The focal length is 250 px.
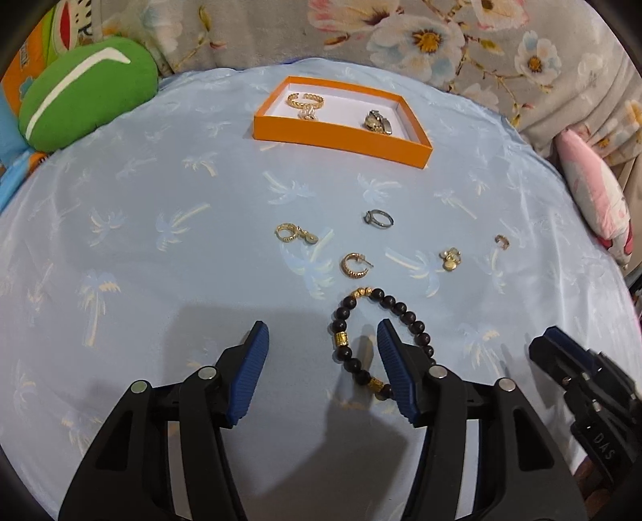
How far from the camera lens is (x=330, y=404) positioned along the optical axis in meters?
0.11

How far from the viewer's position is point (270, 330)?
5.02 inches

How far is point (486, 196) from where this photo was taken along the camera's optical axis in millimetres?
259

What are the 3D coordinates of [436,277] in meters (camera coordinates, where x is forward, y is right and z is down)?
(0.166, 0.084, 0.012)

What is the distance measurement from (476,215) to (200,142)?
12.65 inches

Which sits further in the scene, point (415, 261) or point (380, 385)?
point (415, 261)

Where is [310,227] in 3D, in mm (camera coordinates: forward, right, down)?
(177, -7, -24)

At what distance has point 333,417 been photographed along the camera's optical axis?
0.10 m

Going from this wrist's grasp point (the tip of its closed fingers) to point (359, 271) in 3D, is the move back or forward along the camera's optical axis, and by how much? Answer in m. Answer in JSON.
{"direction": "forward", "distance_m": 0.029}

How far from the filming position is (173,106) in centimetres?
30.1

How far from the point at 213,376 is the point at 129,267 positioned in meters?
0.12

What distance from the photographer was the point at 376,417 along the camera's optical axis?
0.10 m

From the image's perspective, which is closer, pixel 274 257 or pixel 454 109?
pixel 274 257

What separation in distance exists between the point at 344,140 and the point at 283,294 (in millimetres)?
191

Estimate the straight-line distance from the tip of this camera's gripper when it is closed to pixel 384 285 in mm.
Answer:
52

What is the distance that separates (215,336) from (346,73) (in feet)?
1.61

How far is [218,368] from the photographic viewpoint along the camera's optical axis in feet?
0.26

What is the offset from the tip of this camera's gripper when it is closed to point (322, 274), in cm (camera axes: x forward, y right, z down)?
(2.4, 0.1, -2.6)

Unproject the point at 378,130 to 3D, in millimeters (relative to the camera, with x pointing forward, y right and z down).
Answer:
(292, 76, -173)

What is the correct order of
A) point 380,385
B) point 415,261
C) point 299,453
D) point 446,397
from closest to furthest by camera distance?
point 446,397 < point 299,453 < point 380,385 < point 415,261

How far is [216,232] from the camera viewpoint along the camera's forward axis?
16.3 centimetres

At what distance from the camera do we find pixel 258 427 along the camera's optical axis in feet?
0.31

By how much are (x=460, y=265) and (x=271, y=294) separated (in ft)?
0.49

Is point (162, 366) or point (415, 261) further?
point (415, 261)

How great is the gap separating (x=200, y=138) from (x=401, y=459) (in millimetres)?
348

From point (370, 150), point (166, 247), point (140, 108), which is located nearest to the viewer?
point (166, 247)

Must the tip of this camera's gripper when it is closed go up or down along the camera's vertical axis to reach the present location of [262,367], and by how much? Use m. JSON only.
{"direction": "down", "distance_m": 0.020}
